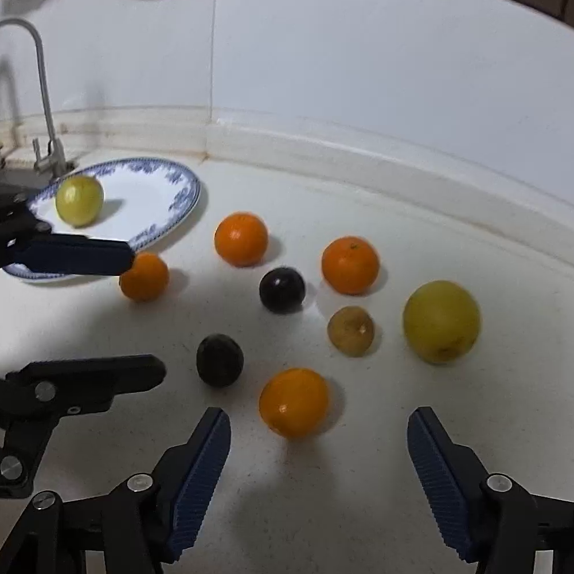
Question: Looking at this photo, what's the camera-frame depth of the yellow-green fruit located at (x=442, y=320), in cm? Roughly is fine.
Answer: 19 centimetres

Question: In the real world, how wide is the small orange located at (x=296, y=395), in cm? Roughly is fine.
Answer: 3 centimetres

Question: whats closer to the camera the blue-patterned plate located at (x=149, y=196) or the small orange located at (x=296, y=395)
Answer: The small orange

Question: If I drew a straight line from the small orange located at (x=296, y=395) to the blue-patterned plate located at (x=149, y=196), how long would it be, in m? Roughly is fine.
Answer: 0.27 metres

